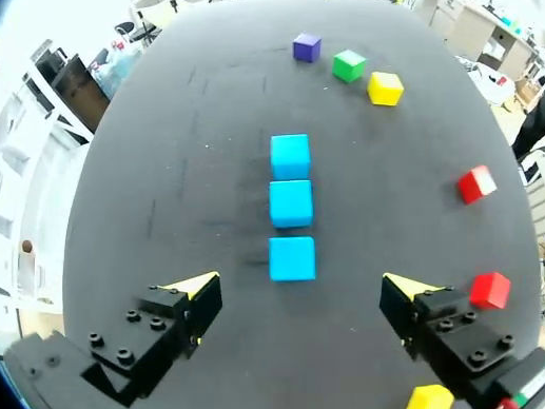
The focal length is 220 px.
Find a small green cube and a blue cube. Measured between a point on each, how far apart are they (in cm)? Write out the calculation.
Small green cube: pixel (349, 64), depth ≈ 23.5 cm
Blue cube: pixel (293, 253), depth ≈ 15.3 cm
Difference in the image plane ≈ 21.2 cm
Depth difference = 23.5 − 15.3 = 8.2 cm
Total distance = √(difference in the image plane² + depth difference²) = √(21.2² + 8.2²) = 22.7 cm
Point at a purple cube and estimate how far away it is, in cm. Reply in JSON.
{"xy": [307, 43], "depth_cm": 25.0}
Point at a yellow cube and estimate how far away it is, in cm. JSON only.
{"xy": [385, 88], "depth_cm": 22.0}
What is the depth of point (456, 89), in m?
0.27
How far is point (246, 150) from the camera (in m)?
0.22
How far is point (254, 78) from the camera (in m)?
0.27
